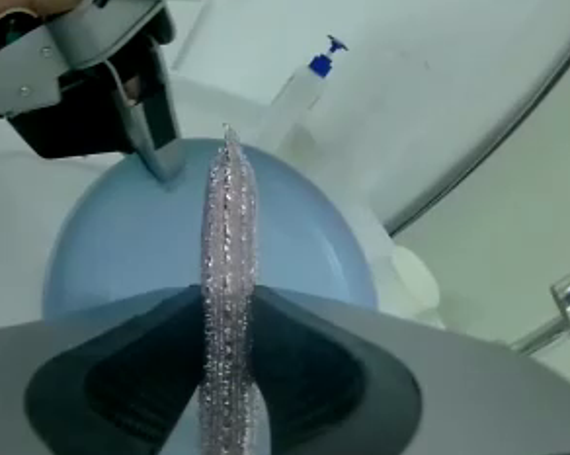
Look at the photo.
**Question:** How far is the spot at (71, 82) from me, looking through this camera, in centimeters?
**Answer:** 13.4 centimeters

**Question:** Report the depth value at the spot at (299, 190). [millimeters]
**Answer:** 267 millimeters

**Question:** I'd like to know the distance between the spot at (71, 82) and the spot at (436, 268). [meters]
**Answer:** 0.540 meters

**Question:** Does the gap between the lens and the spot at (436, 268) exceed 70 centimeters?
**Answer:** No

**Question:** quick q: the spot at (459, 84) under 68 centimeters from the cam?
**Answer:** Yes

